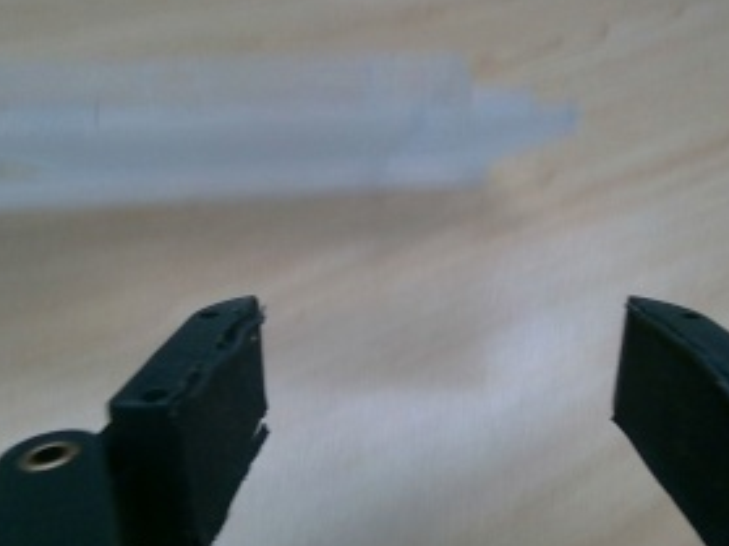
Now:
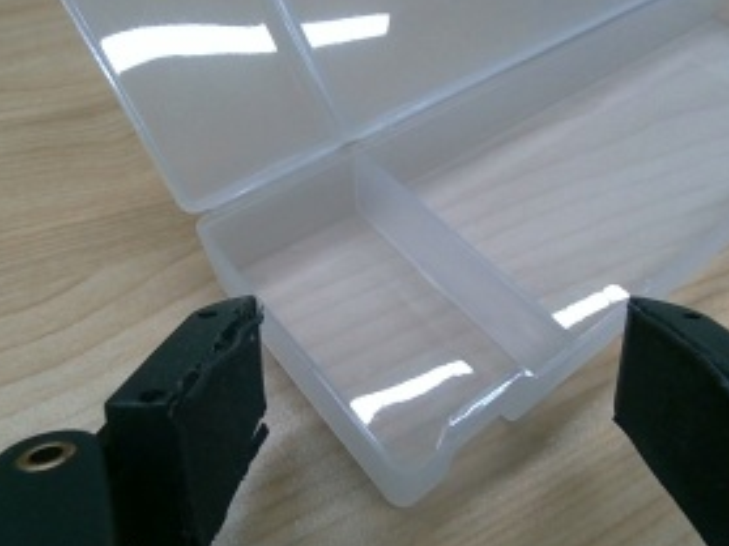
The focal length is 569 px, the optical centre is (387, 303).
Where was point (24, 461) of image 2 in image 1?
on the gripper
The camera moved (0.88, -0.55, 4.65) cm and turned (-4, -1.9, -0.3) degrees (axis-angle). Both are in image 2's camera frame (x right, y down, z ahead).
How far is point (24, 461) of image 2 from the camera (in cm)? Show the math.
Match in image 1: it moves with the camera, so can't triangulate
Estimated depth ≈ 6.3 cm
